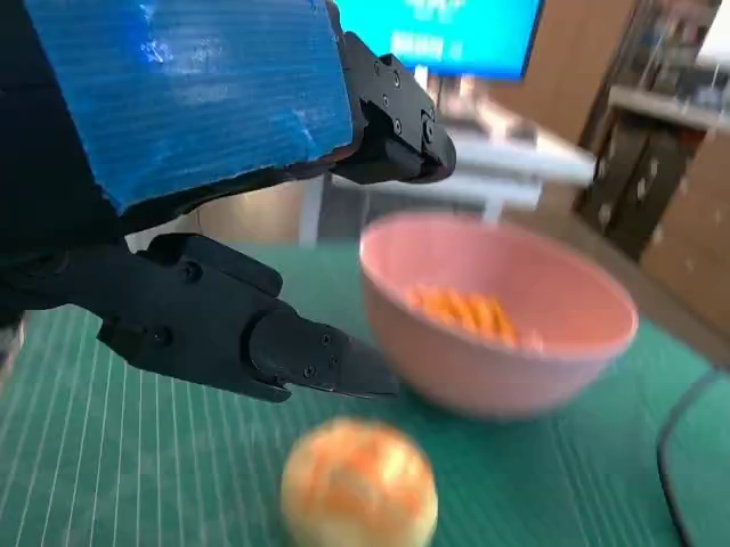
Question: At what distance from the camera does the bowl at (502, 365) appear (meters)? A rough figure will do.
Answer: 0.24 m

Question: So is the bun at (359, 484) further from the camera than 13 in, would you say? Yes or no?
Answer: no

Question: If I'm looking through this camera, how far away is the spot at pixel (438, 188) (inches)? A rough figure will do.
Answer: 44 in

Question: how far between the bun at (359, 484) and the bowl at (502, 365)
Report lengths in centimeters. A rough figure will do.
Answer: 10 cm

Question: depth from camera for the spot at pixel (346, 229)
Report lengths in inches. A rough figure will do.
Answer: 53 in

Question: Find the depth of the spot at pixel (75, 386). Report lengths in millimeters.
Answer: 277 mm

